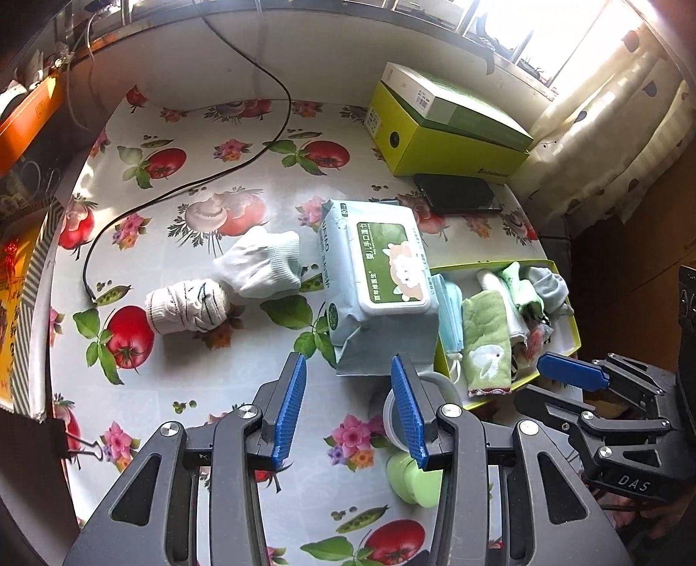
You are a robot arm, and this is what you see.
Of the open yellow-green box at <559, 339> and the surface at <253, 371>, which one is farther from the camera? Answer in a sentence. Between the surface at <253, 371> and the open yellow-green box at <559, 339>, the object deeper in the scene is the open yellow-green box at <559, 339>.
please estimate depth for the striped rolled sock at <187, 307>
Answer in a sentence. The distance from the camera to the striped rolled sock at <187, 307> is 19.8 cm.
